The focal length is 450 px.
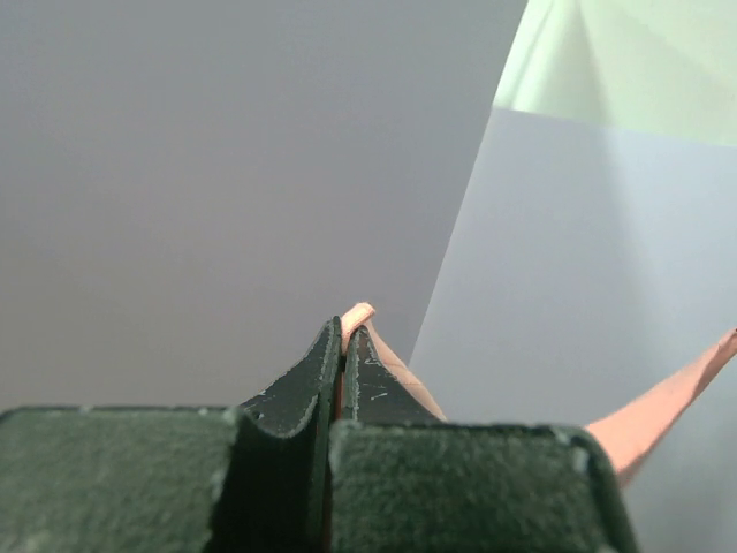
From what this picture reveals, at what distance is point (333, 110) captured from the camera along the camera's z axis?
76.2cm

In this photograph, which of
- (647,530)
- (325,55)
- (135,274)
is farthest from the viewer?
(647,530)

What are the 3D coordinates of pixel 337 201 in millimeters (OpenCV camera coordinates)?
(-54, -146, 839)

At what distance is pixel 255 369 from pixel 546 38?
3.018ft

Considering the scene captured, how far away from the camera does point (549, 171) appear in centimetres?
92.4

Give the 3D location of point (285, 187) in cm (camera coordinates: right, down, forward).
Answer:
(-13.7, -15.5, 75.6)

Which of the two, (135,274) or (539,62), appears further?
(539,62)

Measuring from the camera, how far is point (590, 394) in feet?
2.80

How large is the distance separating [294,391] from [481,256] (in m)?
0.98

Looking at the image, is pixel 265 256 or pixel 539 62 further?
pixel 539 62

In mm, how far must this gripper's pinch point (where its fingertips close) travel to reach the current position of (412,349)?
1038

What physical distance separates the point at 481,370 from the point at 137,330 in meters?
0.71

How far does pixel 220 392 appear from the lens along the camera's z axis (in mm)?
827

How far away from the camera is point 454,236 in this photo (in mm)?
1085

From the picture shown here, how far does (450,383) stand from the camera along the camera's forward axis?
1.08 meters

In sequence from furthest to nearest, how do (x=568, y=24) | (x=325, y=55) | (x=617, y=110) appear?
(x=568, y=24), (x=617, y=110), (x=325, y=55)

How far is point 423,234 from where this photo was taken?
1026 millimetres

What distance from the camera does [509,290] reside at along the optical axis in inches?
38.58

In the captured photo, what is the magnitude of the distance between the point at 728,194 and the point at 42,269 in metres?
1.02

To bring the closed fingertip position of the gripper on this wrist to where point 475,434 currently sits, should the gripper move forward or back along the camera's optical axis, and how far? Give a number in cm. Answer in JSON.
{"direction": "back", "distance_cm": 11.7}

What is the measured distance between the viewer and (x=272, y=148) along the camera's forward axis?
0.72 meters

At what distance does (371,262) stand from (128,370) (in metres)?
0.49

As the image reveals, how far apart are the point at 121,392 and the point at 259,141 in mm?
449

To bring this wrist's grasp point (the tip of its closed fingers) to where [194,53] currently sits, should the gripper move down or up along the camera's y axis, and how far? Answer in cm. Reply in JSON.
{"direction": "up", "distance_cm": 31.9}

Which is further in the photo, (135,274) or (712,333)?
(712,333)

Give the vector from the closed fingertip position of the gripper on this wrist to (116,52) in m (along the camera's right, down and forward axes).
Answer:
(-0.299, -0.295, 0.395)

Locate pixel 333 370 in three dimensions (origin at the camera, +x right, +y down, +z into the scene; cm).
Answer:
(-0.8, 2.1, 10.3)
